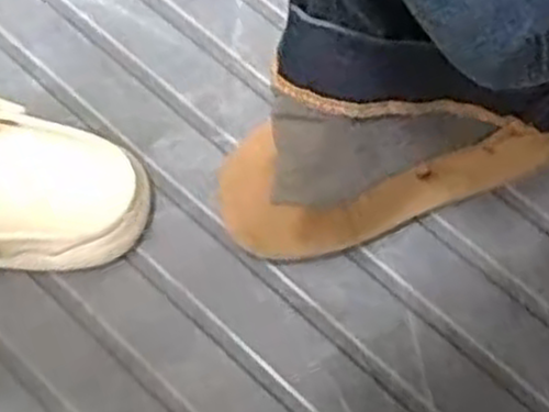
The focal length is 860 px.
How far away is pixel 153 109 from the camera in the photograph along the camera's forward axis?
2.011ft

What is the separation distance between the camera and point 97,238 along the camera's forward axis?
532mm

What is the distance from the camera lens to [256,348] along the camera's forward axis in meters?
0.551

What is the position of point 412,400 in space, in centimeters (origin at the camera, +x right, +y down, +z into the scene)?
(8.3, 11.7, 53.8)

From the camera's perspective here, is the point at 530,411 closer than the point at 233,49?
Yes

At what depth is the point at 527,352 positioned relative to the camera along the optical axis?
1.838ft

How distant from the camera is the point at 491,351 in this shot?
0.558 m

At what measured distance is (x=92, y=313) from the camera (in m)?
0.555

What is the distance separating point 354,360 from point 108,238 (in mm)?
171

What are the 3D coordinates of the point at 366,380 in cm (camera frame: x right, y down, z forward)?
(5.6, 10.7, 54.5)

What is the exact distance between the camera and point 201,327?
0.552 m

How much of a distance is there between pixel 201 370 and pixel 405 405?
12.6 cm

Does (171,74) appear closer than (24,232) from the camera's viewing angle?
No

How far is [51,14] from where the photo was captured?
0.633 meters

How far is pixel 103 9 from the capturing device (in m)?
0.638

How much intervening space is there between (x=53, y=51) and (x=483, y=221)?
0.330 meters

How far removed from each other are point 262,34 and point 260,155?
150 millimetres

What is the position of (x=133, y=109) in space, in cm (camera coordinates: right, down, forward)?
(-10.1, -6.9, 61.2)

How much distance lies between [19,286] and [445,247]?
11.00 inches

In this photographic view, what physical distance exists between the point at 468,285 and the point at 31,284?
28.3 centimetres
